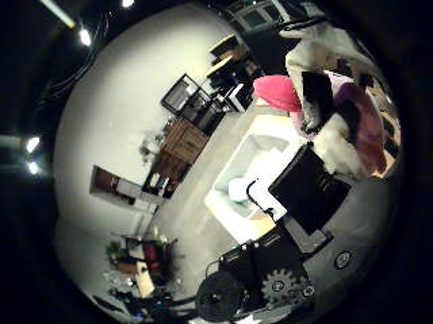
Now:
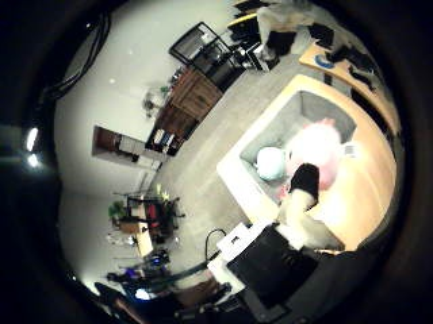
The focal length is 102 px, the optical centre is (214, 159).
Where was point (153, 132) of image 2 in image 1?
[149, 176]
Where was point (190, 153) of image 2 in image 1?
[184, 195]
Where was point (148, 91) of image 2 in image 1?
[144, 138]
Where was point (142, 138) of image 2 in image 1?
[139, 181]
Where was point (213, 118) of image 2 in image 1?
[203, 161]
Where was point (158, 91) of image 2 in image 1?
[153, 138]
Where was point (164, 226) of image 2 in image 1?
[164, 266]
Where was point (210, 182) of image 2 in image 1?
[206, 221]
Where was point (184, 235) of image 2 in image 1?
[186, 276]
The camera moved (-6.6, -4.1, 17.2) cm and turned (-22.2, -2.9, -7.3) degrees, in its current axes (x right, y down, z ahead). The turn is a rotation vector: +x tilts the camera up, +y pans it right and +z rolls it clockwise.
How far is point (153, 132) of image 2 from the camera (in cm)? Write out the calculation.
Same point in image 1: (149, 176)
Lens distortion: too large to triangulate
Depth ≈ 213.4 cm
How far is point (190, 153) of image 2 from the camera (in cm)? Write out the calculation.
Same point in image 1: (184, 195)
Lens distortion: small
Without the rotation = (184, 195) rotated by (22.2, 2.9, 7.3) degrees = (189, 151)
Shift in y = 151 - 153 = -2 px, too small to triangulate
Depth ≈ 223.3 cm
